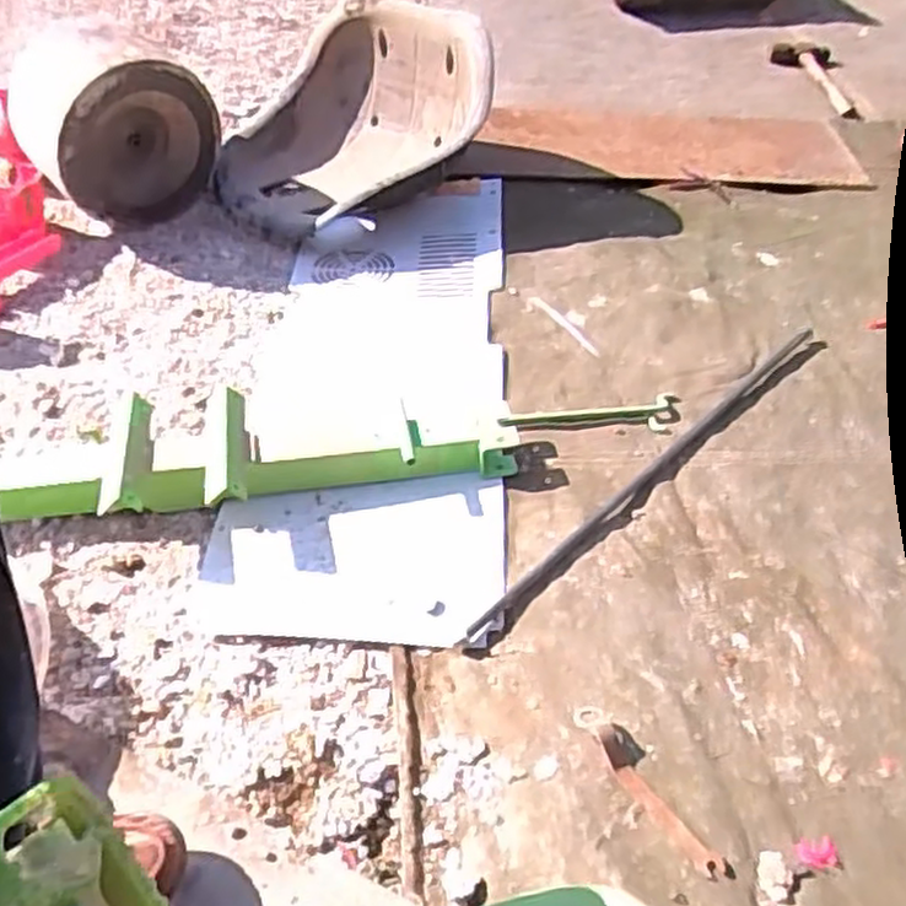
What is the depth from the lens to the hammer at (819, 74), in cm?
163.0
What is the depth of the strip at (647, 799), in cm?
70.1
